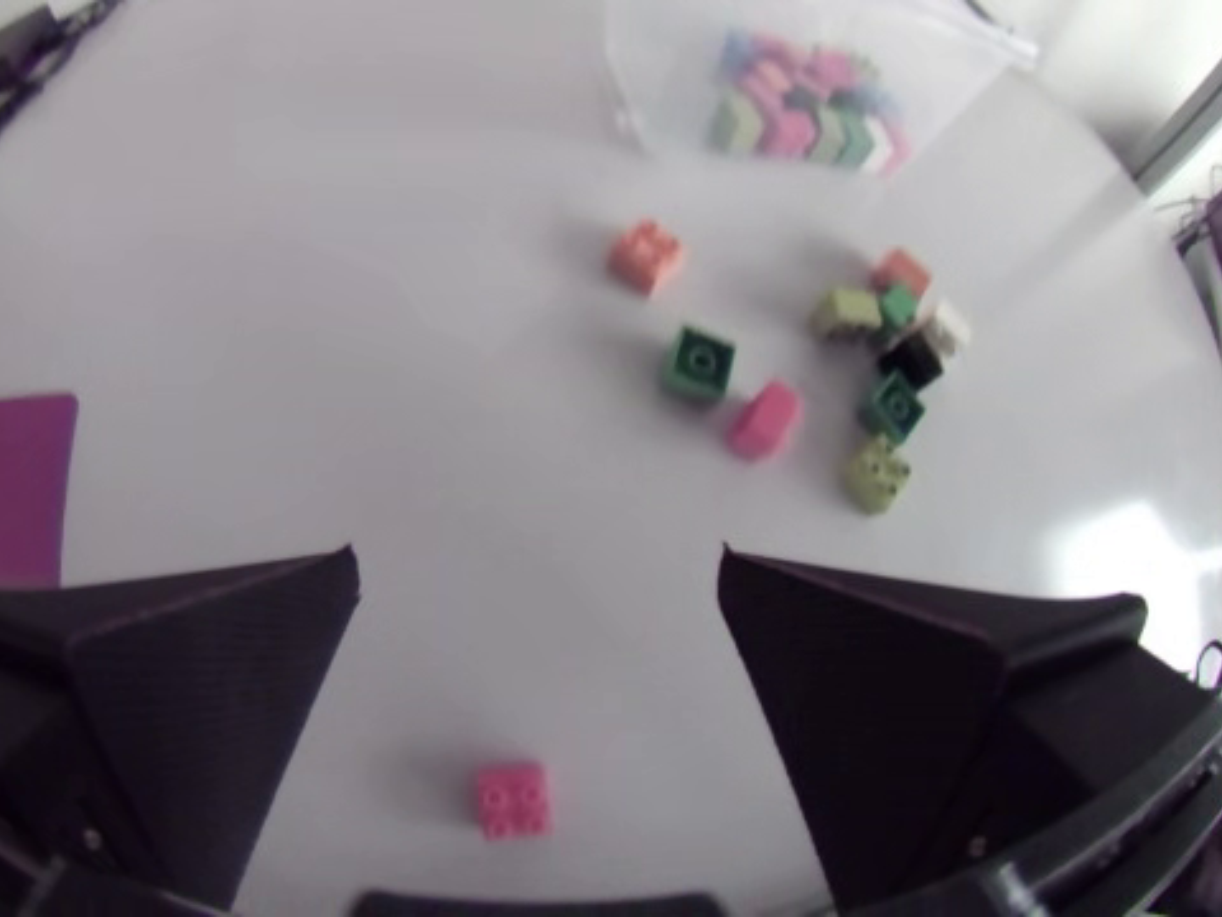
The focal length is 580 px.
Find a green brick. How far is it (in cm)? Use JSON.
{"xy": [698, 365], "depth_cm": 29.2}
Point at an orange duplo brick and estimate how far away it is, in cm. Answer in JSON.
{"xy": [647, 253], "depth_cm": 30.7}
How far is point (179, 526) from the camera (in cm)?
26.0
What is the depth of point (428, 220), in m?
0.33
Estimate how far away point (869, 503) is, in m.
0.28
